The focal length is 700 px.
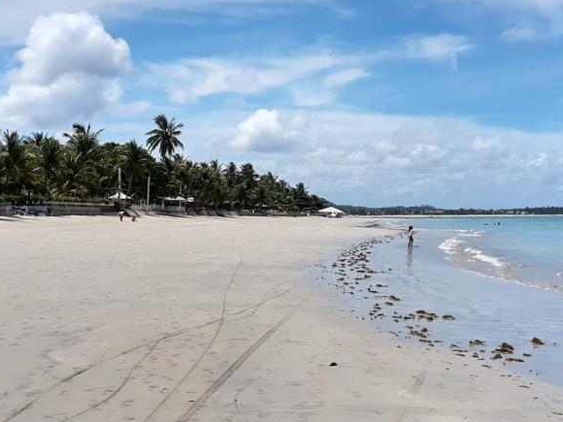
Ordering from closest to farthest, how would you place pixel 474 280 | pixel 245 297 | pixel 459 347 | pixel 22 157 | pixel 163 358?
pixel 163 358
pixel 459 347
pixel 245 297
pixel 474 280
pixel 22 157

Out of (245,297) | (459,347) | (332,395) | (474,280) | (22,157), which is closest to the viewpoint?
(332,395)

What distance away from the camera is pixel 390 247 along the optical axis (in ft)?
131

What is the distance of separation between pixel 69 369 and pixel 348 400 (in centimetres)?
289

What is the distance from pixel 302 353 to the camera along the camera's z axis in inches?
338

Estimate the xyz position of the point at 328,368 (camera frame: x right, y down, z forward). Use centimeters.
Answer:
(53, 175, 782)

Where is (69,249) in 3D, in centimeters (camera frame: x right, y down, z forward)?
(-733, 136, 2484)

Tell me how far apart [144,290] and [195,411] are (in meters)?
8.25

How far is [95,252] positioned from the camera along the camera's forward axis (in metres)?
23.9

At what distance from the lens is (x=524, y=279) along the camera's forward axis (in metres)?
20.7

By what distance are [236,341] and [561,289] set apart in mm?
12016

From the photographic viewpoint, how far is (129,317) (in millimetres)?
10587

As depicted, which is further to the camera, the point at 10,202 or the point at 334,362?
the point at 10,202

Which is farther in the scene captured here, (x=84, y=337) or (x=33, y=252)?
(x=33, y=252)

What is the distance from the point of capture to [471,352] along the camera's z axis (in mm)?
9147

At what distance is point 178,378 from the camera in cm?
703

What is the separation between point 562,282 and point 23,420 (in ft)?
57.7

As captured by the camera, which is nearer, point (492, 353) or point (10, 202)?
point (492, 353)

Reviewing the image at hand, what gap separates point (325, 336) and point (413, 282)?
31.8ft

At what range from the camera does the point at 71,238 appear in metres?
33.2

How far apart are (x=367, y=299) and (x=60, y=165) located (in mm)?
64605

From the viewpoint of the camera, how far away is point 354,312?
489 inches

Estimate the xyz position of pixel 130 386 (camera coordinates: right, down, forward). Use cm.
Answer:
(-140, 165, 666)
